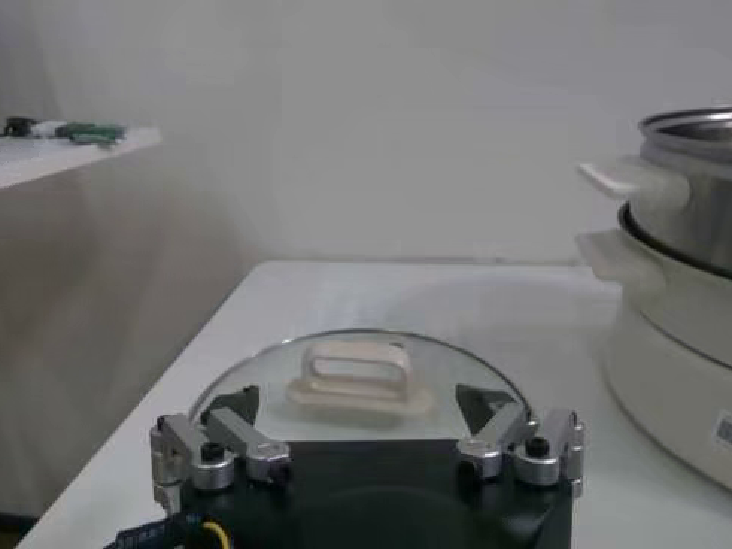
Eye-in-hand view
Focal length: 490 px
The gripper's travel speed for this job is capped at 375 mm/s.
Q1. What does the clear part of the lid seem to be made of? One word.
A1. Glass

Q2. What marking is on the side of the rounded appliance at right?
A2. a small label with dark print

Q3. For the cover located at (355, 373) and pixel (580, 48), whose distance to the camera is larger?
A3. pixel (580, 48)

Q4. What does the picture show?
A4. A gripper faces a clear lid with a cream handle on a white table, with a stacked cream and metal pot at right and a shelf at left.

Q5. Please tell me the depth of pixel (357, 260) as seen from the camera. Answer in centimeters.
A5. 73.5

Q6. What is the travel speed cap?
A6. 375 mm/s

